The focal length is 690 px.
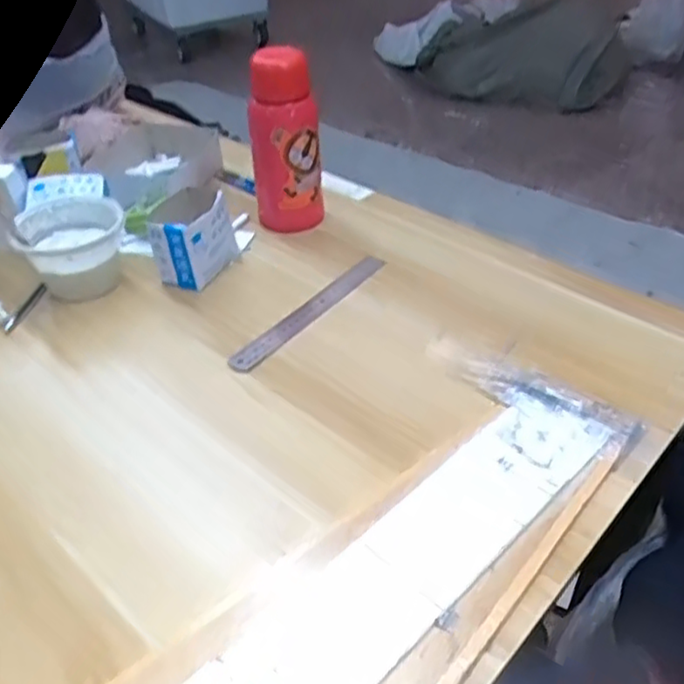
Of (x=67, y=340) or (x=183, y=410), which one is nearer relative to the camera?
(x=183, y=410)

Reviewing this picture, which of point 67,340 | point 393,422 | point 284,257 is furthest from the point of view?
point 284,257

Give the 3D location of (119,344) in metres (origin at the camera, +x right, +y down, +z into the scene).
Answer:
(-0.215, 0.002, 0.663)

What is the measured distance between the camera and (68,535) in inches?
19.54

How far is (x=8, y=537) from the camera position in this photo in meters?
0.495

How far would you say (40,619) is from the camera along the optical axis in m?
0.448

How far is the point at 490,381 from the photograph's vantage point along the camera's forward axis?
1.993ft

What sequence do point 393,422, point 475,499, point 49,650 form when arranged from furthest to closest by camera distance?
point 393,422, point 475,499, point 49,650

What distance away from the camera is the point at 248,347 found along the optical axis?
659 mm

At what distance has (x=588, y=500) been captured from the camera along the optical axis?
1.646ft

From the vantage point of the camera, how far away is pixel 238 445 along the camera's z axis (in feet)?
1.856

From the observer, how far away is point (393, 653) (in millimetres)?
418

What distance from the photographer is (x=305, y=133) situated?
0.766m

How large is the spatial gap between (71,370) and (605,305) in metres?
0.521

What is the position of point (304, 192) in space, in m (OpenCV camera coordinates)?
(-0.043, -0.174, 0.803)

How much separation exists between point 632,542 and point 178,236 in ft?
2.044

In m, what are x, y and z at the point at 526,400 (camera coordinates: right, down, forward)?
(0.155, 0.050, 0.580)

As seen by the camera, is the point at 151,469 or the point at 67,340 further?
the point at 67,340

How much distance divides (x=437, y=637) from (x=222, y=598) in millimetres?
142

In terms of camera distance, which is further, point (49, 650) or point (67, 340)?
point (67, 340)

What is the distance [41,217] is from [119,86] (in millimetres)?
449

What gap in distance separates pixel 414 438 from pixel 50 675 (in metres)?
0.306

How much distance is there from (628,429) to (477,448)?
12.7 cm
